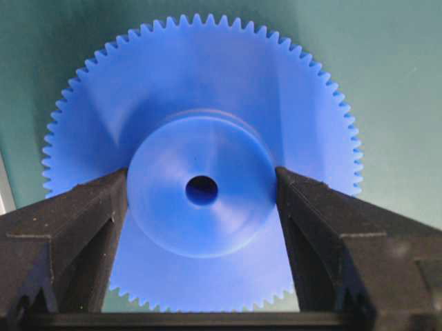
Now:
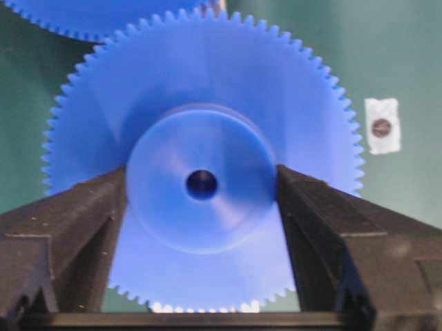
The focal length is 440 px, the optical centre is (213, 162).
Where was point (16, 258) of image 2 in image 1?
on the gripper
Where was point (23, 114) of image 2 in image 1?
out of view
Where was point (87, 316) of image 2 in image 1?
on the gripper
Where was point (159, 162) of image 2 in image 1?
moved
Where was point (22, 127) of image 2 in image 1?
out of view
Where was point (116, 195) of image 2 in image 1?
on the gripper
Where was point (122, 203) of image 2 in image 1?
moved
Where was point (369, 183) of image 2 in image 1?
hidden
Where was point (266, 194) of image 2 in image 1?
moved
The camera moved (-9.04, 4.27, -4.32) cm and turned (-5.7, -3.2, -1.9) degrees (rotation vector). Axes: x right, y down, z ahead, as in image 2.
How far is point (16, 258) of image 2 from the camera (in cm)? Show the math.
Same point in image 1: it moves with the camera, so can't triangulate
Depth ~ 9.0 cm
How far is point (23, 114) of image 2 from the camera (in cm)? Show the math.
Same point in image 1: out of view, so can't triangulate
Depth ~ 26.5 cm
